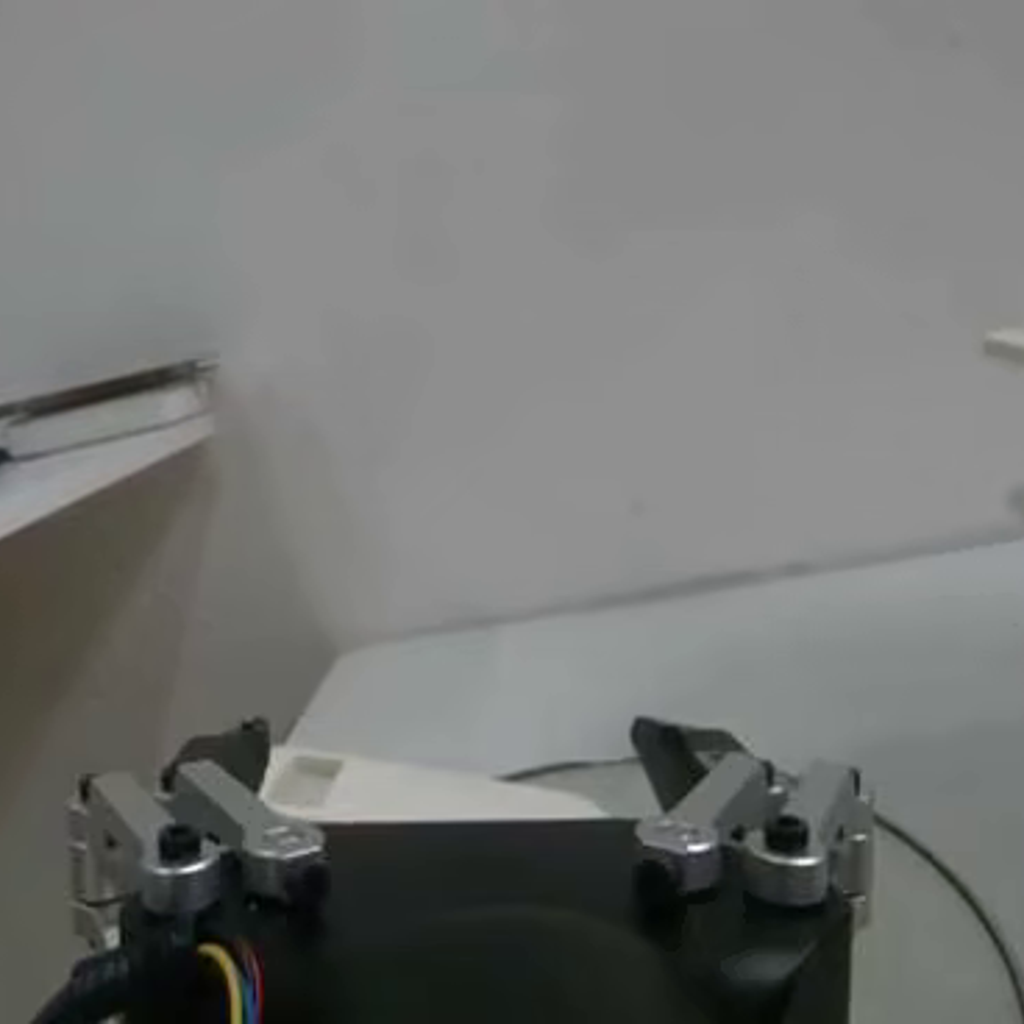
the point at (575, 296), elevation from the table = 225 mm.
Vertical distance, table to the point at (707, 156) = 293 mm.
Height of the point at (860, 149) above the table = 272 mm.
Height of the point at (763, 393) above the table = 130 mm.
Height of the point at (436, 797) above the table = 82 mm.
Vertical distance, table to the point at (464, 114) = 362 mm.
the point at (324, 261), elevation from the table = 293 mm.
